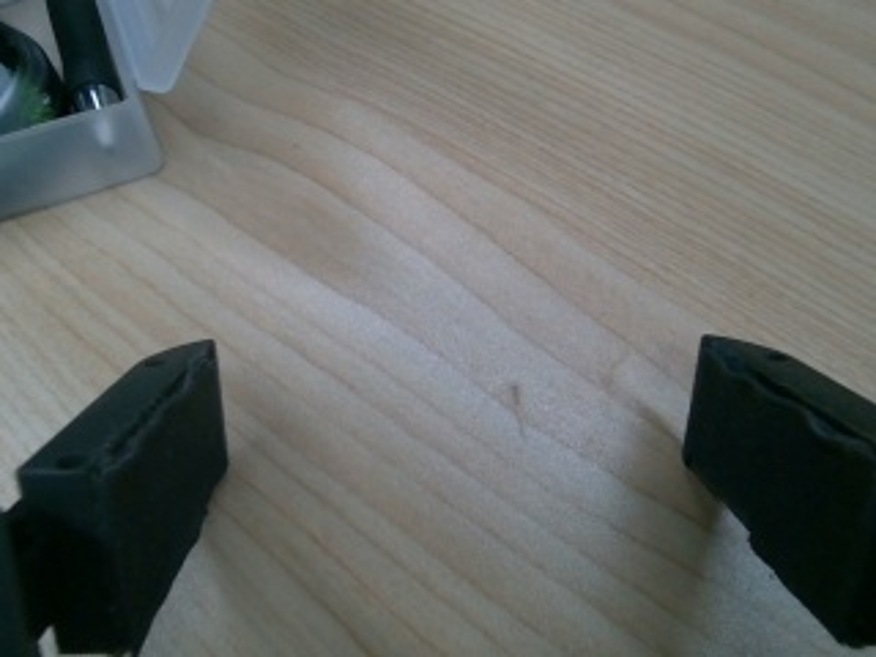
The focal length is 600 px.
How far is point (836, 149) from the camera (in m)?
0.139
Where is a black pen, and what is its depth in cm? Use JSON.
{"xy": [83, 86], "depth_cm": 13.4}
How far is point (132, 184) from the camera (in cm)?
13.4
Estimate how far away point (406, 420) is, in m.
0.108
